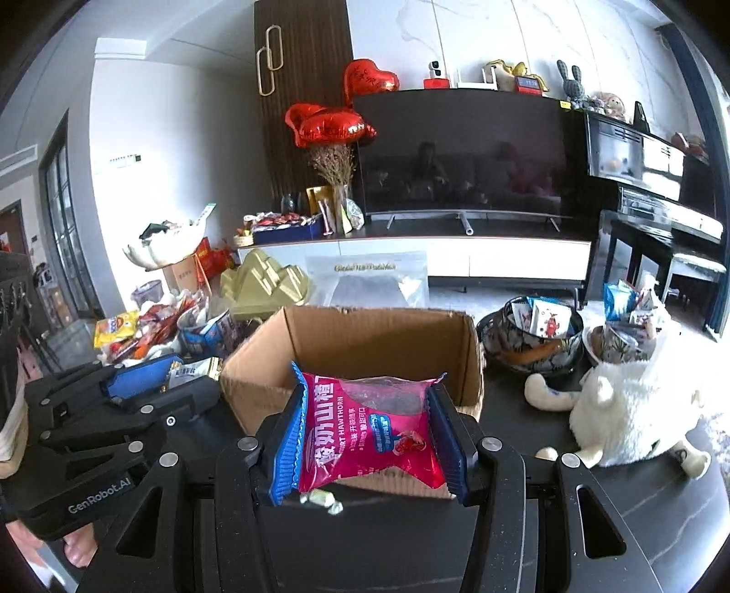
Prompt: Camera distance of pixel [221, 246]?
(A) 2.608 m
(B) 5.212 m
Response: A

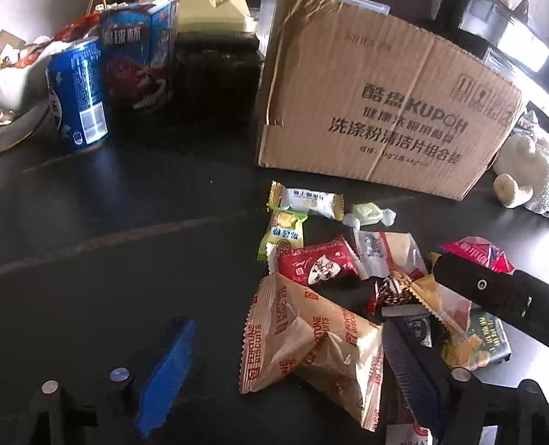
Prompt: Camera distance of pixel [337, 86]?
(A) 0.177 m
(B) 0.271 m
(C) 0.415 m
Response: A

